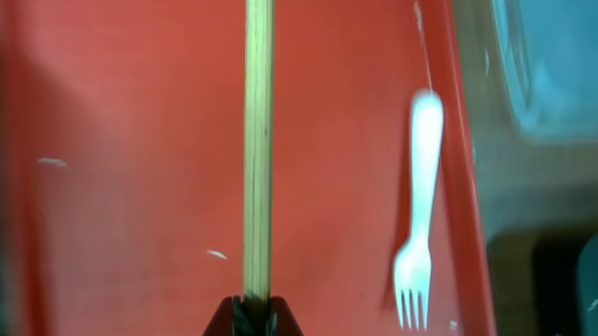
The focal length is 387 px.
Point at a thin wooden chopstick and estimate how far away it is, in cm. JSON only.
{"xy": [257, 121], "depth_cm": 9.8}
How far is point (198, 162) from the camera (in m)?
0.26
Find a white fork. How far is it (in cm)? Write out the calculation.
Pixel: (417, 204)
Opposite edges: (407, 327), (426, 91)
Apparent span = √((426 − 407)² + (327 − 91)²) = 237 px
Real span ≈ 17.0 cm
Distance from the camera = focal length × real span / apparent span = 387 × 17.0 / 237 = 27.8 cm
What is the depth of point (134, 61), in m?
0.26
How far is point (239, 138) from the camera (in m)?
0.26
